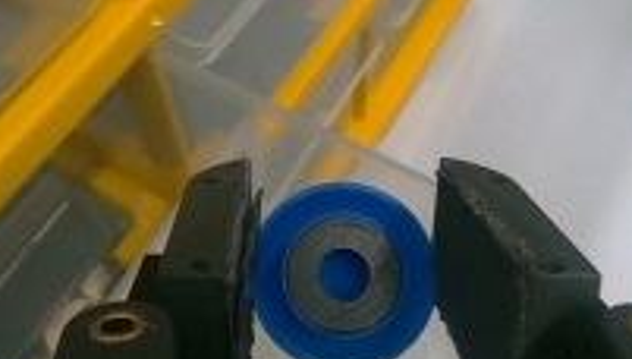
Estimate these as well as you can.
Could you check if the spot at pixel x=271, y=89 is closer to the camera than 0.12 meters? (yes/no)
no
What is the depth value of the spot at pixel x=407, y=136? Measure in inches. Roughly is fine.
15 inches
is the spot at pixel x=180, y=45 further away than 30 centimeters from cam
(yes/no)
no
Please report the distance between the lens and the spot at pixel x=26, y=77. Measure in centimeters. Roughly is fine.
13 centimeters
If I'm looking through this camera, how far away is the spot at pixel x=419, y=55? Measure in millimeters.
391 millimeters
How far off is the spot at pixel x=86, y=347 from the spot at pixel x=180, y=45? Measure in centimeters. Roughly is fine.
11 centimeters
